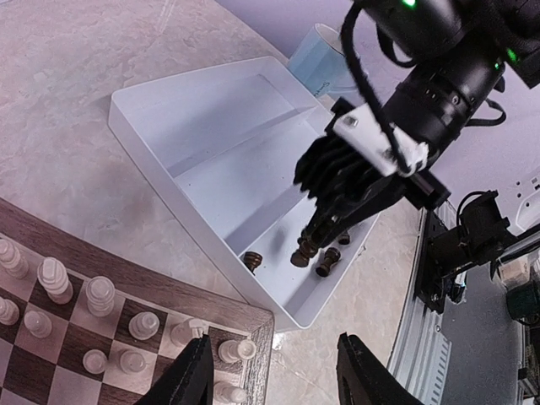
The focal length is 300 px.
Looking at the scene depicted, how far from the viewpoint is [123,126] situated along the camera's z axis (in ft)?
0.769

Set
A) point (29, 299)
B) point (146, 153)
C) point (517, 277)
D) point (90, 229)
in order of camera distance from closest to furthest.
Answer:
point (29, 299), point (90, 229), point (146, 153), point (517, 277)

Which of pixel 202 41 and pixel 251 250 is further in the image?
pixel 202 41

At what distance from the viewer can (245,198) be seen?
299mm

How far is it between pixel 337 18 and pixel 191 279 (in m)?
0.527

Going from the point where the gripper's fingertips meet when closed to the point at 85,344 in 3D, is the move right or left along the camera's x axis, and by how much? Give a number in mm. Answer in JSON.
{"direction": "left", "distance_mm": 115}

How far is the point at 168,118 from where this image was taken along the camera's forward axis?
295 millimetres

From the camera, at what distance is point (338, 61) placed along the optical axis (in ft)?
1.203

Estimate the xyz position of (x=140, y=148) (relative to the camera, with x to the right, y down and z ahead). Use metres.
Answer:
(-0.110, -0.046, 0.232)

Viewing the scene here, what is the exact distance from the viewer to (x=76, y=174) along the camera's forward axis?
216 mm

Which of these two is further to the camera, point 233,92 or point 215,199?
point 233,92

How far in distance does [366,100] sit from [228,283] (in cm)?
18.6

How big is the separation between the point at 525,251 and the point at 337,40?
24.82 inches

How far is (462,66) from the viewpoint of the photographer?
15.3cm

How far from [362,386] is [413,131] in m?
0.158

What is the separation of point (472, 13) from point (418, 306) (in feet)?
1.191

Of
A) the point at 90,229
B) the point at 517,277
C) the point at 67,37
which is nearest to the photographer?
the point at 90,229

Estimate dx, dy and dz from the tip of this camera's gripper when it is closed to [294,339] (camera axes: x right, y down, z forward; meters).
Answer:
(0.020, 0.073, 0.157)

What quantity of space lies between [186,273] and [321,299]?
11.9cm

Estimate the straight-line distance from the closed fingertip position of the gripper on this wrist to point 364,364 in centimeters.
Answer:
3.5

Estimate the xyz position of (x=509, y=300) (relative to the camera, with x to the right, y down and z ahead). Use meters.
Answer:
(0.606, 0.249, 0.559)

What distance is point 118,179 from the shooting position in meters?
0.236

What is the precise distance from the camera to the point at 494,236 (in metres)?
0.330

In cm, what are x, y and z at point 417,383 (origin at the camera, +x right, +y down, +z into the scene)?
(18.4, 22.6, 29.5)

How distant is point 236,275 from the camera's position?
0.232 meters

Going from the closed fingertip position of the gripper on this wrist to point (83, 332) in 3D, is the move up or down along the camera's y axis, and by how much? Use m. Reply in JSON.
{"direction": "down", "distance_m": 0.030}

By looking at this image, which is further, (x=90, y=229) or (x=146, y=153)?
(x=146, y=153)
